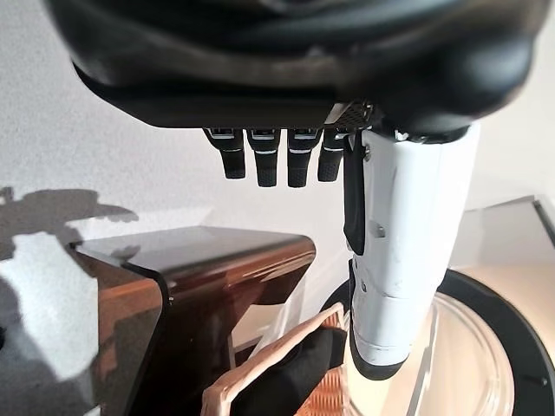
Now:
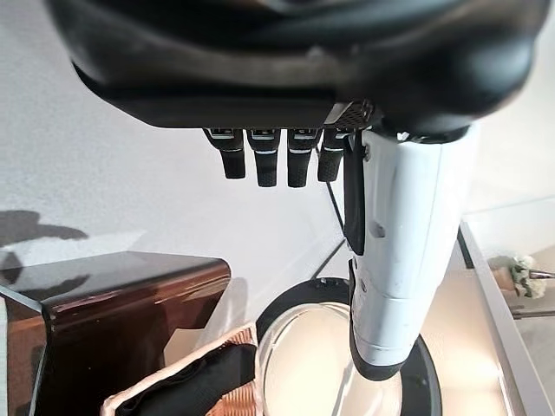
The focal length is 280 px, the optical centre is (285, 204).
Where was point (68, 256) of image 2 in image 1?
[146, 228]
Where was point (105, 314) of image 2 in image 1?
[207, 288]
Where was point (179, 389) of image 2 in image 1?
[283, 374]
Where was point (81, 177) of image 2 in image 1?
[155, 150]
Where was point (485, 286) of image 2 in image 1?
out of view
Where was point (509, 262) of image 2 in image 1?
out of view
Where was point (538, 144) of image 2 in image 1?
out of view
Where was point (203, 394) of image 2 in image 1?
[303, 380]
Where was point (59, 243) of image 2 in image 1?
[137, 215]
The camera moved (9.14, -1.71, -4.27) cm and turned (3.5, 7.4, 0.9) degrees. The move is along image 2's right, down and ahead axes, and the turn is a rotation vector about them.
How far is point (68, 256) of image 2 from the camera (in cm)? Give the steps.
Match in image 1: (146, 228)
Lens distortion: small
Without the rotation = (146, 228) rotated by (-3.5, -7.4, -0.9) degrees = (97, 251)
Disparity in x = 97 - 68 = 29 px
Pixels from centre = 97 - 285 = -188 px
Depth = (focal length × move right - pixels from centre × move ahead) / disparity = (280 × 9.14 - (-188) × (-4.27)) / 29 = (2559.2 - 802.76) / 29 = 1756.44 / 29 = 60.6 cm
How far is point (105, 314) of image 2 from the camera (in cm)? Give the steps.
Match in image 1: (207, 288)
Lens distortion: small
Without the rotation = (207, 288) rotated by (-3.5, -7.4, -0.9) degrees = (166, 313)
Disparity in x = 166 - 105 = 61 px
Pixels from centre = 166 - 285 = -119 px
Depth = (focal length × move right - pixels from centre × move ahead) / disparity = (280 × 9.14 - (-119) × (-4.27)) / 61 = (2559.2 - 508.13) / 61 = 2051.07 / 61 = 33.6 cm
